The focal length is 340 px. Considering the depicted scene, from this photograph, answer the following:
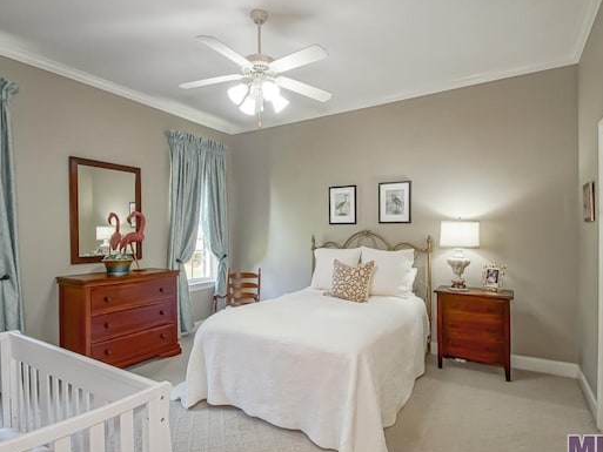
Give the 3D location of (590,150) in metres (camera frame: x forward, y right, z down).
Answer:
(2.66, 2.23, -0.58)

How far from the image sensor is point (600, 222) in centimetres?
233

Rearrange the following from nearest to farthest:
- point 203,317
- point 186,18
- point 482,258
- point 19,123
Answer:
point 186,18, point 19,123, point 482,258, point 203,317

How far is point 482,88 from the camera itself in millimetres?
3520

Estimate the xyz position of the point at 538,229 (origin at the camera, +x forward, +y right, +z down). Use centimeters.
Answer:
(326, 225, 3)

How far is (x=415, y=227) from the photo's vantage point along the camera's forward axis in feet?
12.8

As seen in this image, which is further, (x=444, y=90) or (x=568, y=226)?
(x=444, y=90)

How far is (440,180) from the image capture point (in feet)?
12.3

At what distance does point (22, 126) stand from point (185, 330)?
2729 mm

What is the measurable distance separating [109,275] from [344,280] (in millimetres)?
2286

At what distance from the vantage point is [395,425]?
2.39 metres

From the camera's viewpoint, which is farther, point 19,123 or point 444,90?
point 444,90

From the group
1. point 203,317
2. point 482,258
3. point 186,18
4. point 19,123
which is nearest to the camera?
point 186,18

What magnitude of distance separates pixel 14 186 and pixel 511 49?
440cm

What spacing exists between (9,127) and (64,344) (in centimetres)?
196

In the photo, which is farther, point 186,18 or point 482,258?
point 482,258

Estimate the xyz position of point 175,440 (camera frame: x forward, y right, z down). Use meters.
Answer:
(2.24, -0.82, 1.40)

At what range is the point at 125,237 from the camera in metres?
3.57

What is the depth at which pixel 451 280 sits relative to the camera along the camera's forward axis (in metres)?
3.65

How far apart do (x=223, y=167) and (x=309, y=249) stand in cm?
179

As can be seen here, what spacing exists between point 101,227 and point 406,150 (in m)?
3.44

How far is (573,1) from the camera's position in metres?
2.38

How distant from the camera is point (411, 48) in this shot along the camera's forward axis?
2958 mm
